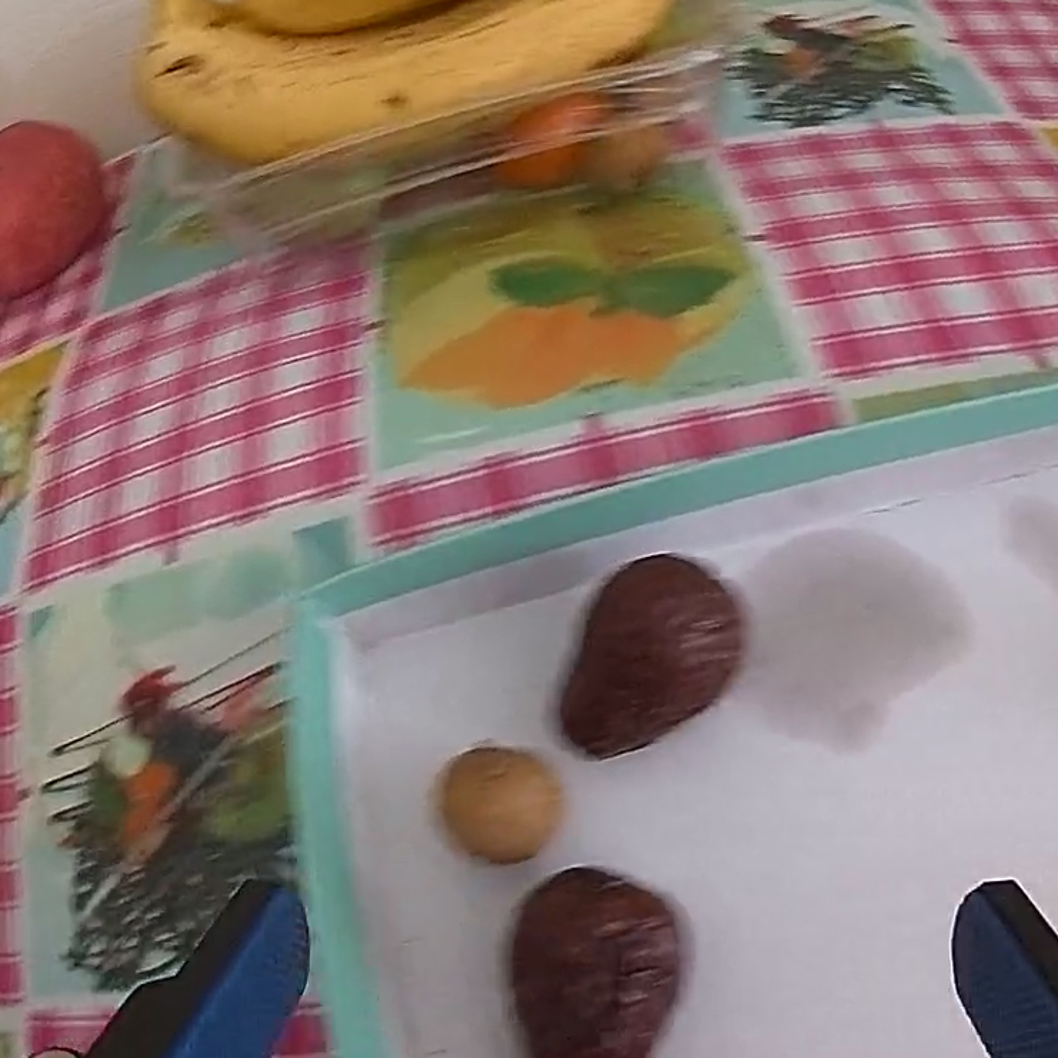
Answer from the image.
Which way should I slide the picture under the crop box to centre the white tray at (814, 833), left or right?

left

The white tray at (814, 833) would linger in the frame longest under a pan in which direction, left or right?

right

